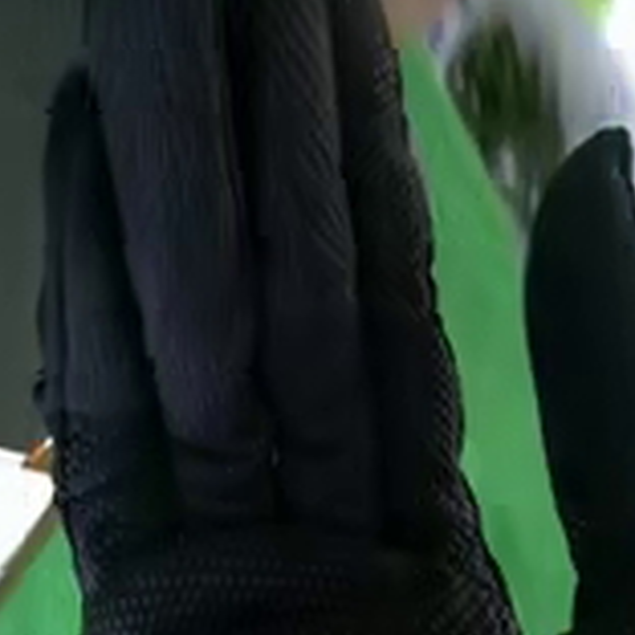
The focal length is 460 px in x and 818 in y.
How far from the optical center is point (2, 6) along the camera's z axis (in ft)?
0.53

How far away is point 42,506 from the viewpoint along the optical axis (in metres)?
0.39

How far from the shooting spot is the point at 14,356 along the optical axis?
0.850 ft

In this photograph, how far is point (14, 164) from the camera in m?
0.20

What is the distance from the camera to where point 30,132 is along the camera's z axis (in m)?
0.20

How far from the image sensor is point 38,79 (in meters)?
0.19
